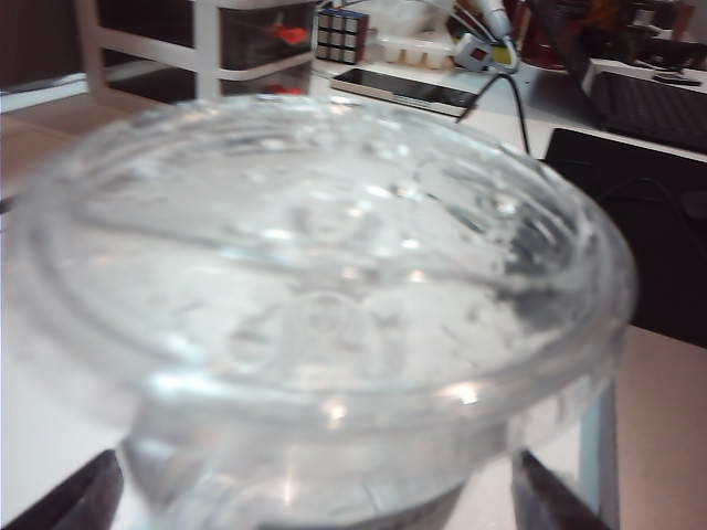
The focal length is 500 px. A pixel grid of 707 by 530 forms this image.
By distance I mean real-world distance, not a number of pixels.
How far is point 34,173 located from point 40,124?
3.74 inches

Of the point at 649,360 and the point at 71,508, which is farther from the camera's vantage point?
the point at 649,360

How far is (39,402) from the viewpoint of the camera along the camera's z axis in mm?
181

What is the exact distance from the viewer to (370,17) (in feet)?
2.285

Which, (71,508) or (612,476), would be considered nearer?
(71,508)

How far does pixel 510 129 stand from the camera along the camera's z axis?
1.741 ft

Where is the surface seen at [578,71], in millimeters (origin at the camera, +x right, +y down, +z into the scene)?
(247, -224, 579)

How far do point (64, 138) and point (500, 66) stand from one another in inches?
24.34

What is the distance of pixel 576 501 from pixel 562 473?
0.386ft

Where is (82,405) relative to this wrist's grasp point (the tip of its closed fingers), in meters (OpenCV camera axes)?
(-0.093, 0.013, 0.088)

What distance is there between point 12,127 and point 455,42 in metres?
0.592

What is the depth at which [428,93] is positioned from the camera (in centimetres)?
57.7

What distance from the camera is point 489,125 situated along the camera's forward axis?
0.537 metres

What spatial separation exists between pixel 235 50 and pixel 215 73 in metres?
0.023

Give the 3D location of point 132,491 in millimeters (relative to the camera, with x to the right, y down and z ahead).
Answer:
(-73, 71, 159)

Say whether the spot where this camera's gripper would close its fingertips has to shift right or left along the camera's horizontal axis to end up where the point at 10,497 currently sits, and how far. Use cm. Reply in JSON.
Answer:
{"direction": "left", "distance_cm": 9.8}

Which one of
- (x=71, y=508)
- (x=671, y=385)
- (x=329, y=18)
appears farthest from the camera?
(x=329, y=18)

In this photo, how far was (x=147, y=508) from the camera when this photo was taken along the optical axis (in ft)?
0.510

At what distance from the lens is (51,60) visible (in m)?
0.409

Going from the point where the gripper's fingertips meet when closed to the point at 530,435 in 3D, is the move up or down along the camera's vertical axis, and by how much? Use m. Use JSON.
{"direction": "down", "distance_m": 0.029}

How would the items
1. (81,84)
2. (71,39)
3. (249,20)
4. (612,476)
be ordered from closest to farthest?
(612,476) → (249,20) → (71,39) → (81,84)

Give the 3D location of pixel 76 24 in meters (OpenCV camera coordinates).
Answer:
(-0.236, -0.199, 0.414)

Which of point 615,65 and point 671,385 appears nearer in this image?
point 671,385

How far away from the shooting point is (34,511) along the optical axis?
0.078m

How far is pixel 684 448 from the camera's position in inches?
6.88

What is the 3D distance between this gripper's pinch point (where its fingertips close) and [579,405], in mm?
156

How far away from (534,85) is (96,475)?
0.752m
